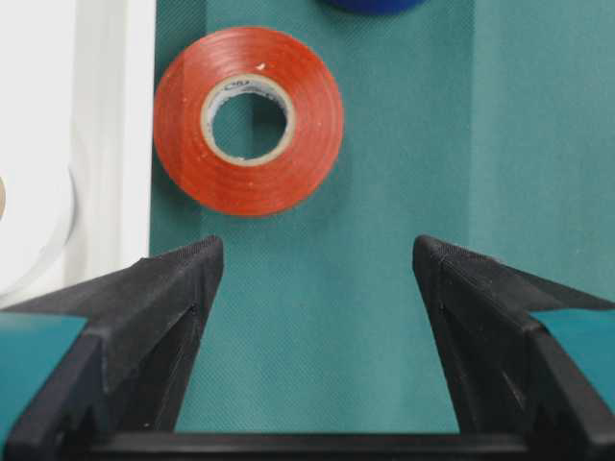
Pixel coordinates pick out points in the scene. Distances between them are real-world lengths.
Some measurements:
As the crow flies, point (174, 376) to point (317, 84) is fourteen centimetres.
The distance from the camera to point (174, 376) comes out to thirteen centimetres.
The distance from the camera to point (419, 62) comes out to twenty-six centimetres.
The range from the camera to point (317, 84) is twenty-four centimetres.
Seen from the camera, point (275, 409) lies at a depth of twenty-five centimetres.
